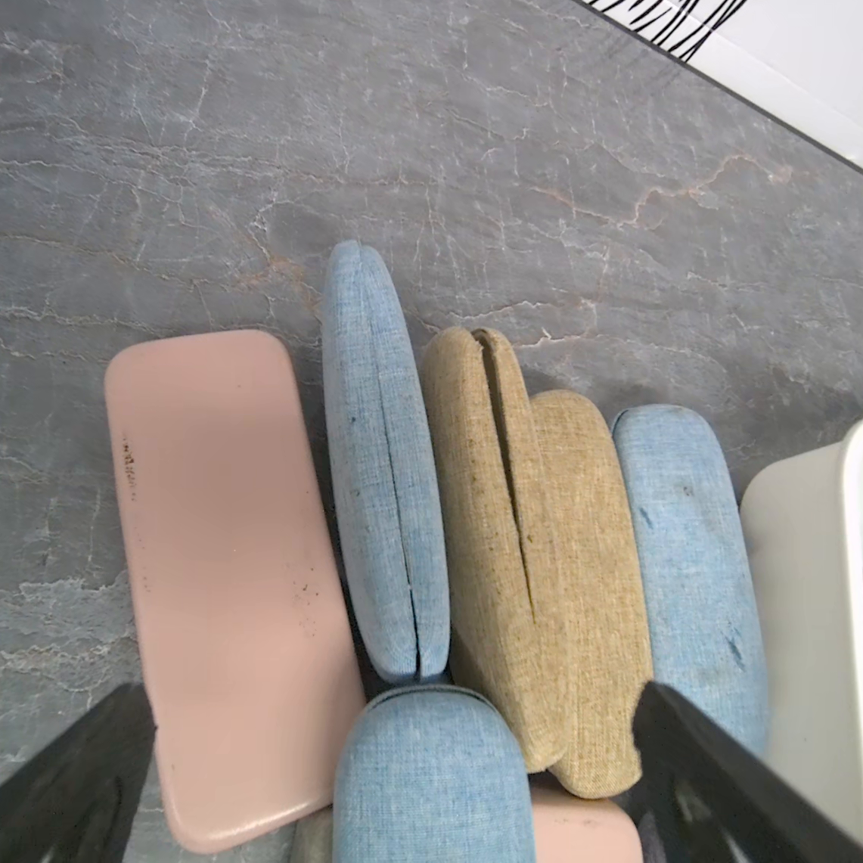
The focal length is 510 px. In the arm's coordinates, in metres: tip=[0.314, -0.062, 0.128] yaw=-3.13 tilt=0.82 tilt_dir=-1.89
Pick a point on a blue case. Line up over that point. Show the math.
Blue case: at (429, 773)
Going straight down, the gripper lands at: (309, 645)
Offset right in the picture ~ 0.031 m
Offset up in the picture ~ -0.029 m
Picture right, in the arm's axes = (cos(yaw), sin(yaw)) = (cos(-3.13), sin(-3.13)) = (-1.000, -0.012)
Picture up, in the arm's axes = (-sin(yaw), cos(yaw)) = (0.012, -1.000)
Move = offset right * picture right + offset up * picture up = 0.031 * (-1.000, -0.012) + (-0.029) * (0.012, -1.000) = (-0.031, 0.029) m
Target = tip + move = (0.314, -0.062) + (-0.031, 0.029) = (0.283, -0.033) m
Length of the move = sqrt((-0.031)**2 + 0.029**2) = 0.042 m
Already lined up (within 0.02 m)? 0.042 >= 0.02, so no
